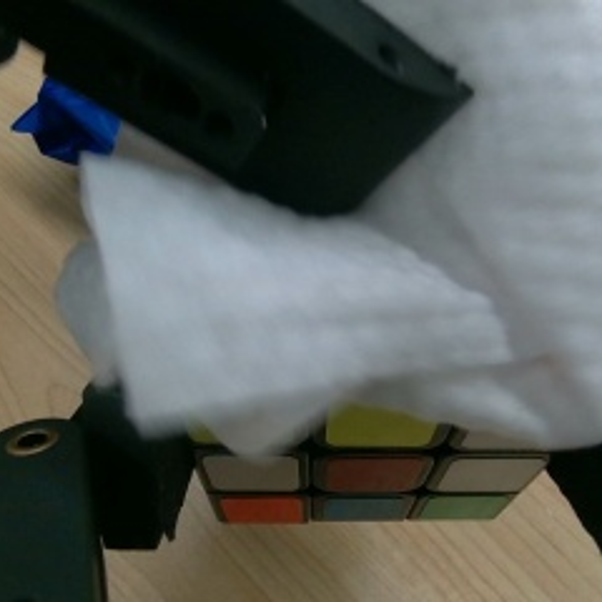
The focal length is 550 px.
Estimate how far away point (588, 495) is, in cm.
9.2
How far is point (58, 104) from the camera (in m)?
0.210
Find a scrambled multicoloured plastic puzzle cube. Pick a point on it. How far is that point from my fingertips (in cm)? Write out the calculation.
Where the fingertips would meet: at (360, 342), depth ≈ 11.2 cm
Scrambled multicoloured plastic puzzle cube: at (387, 467), depth ≈ 9.9 cm
Forward = object depth - fingertip depth = 9.9 - 11.2 = -1.3 cm
Right of the fingertips ≈ 0.4 cm
Down from the fingertips ≈ 2.2 cm
Total distance = √(forward² + right² + down²) = √((-1.3)² + 0.4² + 2.2²) = 2.6 cm
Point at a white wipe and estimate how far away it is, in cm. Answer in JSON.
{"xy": [445, 307], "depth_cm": 6.6}
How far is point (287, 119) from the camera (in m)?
0.047
